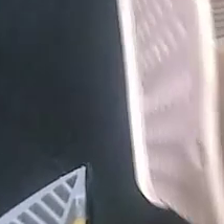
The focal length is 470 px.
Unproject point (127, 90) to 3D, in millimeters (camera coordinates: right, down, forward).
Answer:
(9, -13, 289)

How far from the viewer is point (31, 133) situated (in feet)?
0.934

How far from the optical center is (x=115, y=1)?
29.0 cm

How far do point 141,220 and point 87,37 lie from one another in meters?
0.115

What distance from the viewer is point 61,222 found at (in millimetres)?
106

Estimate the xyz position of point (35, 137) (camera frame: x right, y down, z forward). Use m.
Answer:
(-0.045, 0.015, 0.285)

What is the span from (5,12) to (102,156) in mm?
103

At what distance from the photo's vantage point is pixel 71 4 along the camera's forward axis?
0.289 m

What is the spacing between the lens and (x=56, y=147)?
28.6 cm

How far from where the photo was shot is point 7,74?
285 millimetres

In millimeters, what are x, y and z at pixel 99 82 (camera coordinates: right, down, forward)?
(-7, -18, 289)

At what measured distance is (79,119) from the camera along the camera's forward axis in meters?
0.287

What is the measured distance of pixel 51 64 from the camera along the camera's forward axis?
287 mm

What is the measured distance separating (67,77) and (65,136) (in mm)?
35

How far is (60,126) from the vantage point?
0.286 metres

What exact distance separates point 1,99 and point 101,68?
0.201 ft
